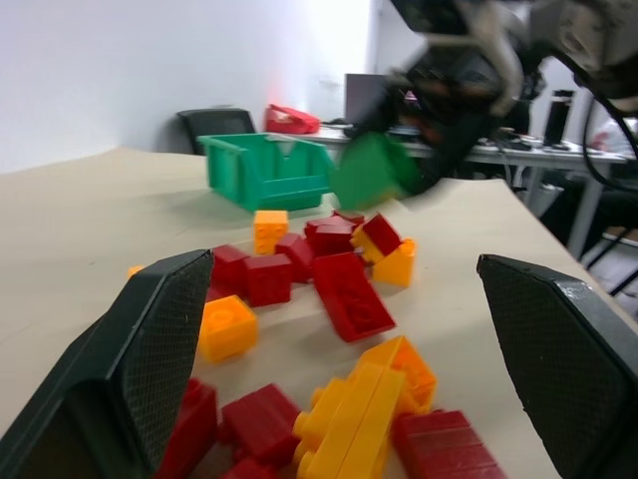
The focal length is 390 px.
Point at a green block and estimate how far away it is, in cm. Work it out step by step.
Pixel: (375, 172)
Edge pixels: (330, 182), (409, 157)
Apparent span = √((409 - 330)² + (182 - 157)²) = 83 px
Real span ≈ 5.4 cm
Distance = focal length × real span / apparent span = 390 × 5.4 / 83 = 25.4 cm
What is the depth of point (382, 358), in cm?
19.1
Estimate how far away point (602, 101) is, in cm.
26.7
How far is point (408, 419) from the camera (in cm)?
16.9
